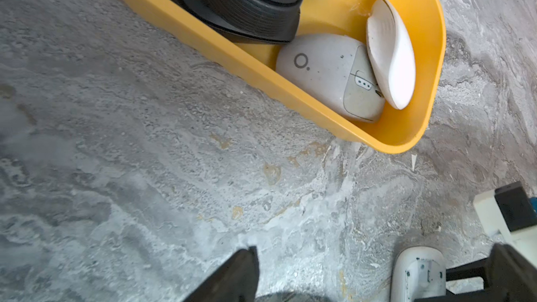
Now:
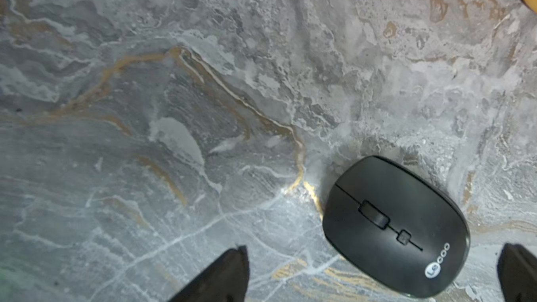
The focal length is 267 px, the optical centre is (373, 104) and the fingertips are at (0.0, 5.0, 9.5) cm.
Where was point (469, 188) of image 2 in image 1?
[344, 281]
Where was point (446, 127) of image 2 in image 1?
[310, 251]
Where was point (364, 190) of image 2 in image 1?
out of view
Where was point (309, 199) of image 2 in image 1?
out of view
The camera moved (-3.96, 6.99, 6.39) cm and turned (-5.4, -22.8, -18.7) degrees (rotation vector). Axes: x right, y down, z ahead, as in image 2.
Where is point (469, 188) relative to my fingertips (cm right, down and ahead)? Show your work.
In image 1: (344, 281)
Lens distortion: small
With the camera's turn undone = (344, 281) rotated by (5.4, 22.8, 18.7) degrees = (400, 246)
Disparity in x = 400 - 469 = -69 px
Pixels from centre = 400 - 373 = 27 px
Depth = (focal length × move right - pixels from centre × move ahead) / disparity = (267 × (-3.96) - 27 × 6.39) / (-69) = (-1057.32 - 172.53) / (-69) = -1229.85 / (-69) = 17.8 cm
Right of the camera ≈ 6.4 cm
Down from the camera ≈ 5.2 cm
From the fingertips = (right, down, depth) - fingertips = (6.4, 5.2, 17.8) - (0.0, 5.0, 9.5) = (6.4, 0.2, 8.3) cm
Between the fingers? no
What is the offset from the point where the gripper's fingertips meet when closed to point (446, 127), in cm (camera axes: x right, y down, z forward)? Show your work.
In image 1: (310, 251)
Lens distortion: small, but non-square pixels can throw off triangulation
Depth by eye ≈ 17.3 cm
Right of the camera = (x - centre x) × depth / focal length = (446 - 373) × 17.3 / 267 = 4.7 cm
Down from the camera = (y - centre y) × depth / focal length = (127 - 104) × 17.3 / 267 = 1.5 cm
From the fingertips = (right, down, depth) - fingertips = (4.7, 1.5, 17.3) - (0.0, 5.0, 9.5) = (4.7, -3.5, 7.8) cm
Between the fingers? no
